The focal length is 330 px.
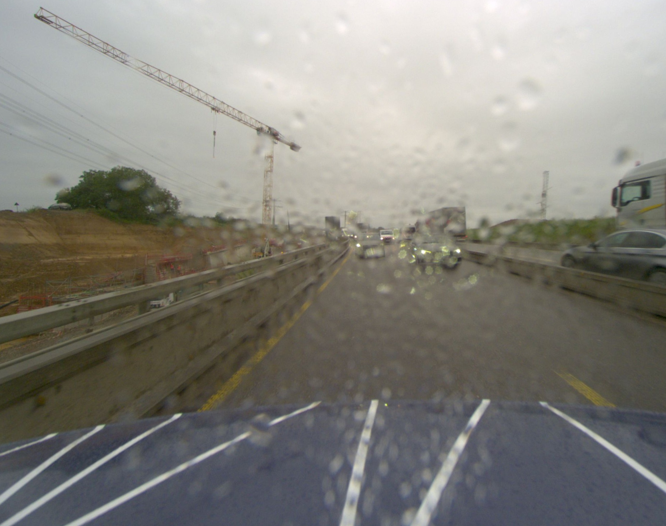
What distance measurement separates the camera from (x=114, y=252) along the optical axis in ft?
257

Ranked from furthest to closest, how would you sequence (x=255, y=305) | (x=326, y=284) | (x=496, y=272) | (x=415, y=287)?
(x=496, y=272), (x=326, y=284), (x=415, y=287), (x=255, y=305)

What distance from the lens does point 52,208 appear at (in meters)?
86.8

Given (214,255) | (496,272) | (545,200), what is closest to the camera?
(496,272)

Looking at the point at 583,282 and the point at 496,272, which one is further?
the point at 496,272

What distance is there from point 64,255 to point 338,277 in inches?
2917

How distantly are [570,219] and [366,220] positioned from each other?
31.1 meters

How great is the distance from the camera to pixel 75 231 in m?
78.5

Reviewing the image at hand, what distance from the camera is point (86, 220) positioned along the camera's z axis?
80962mm

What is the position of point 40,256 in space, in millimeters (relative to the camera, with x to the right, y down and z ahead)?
(-49299, -1467, 63919)

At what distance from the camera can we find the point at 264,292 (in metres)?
6.04

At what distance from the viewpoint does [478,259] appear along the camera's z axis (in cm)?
1373

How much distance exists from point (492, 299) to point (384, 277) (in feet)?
15.5

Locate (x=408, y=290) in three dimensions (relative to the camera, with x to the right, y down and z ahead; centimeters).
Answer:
(216, 77, 902)

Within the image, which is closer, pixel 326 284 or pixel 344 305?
pixel 344 305

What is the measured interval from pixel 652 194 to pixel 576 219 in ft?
95.9

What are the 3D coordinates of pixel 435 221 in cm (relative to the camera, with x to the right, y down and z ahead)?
(1272, -506, 3867)

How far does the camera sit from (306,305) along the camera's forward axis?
26.1 ft

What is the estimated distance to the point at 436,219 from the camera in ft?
124

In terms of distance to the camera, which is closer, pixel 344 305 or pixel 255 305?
pixel 255 305

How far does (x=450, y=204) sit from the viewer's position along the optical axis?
107ft

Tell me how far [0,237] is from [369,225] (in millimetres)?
60405

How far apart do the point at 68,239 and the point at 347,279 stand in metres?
84.5
